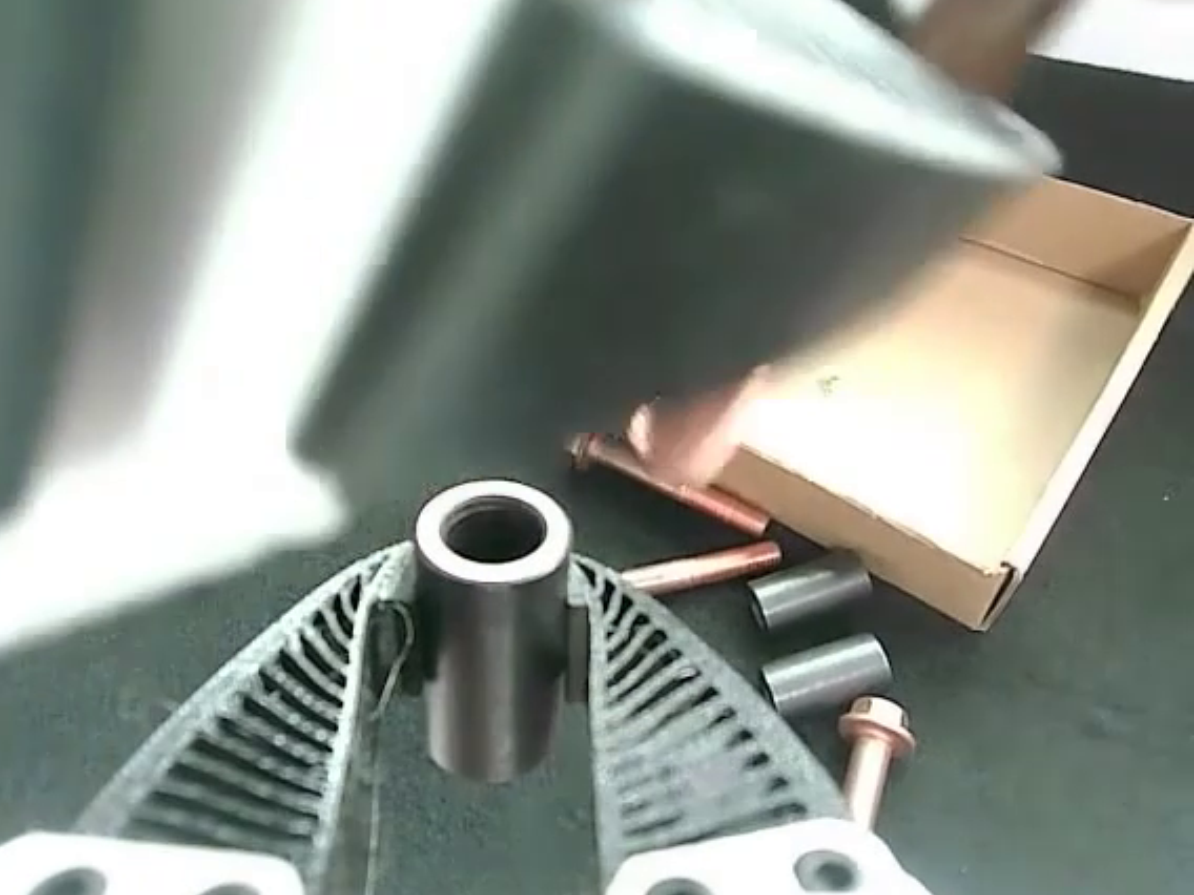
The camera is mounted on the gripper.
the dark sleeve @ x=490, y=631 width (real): 2.0 centimetres
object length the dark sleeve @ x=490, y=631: 4.3 centimetres
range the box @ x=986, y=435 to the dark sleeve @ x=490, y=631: 27.9 centimetres
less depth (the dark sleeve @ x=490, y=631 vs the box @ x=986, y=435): The dark sleeve
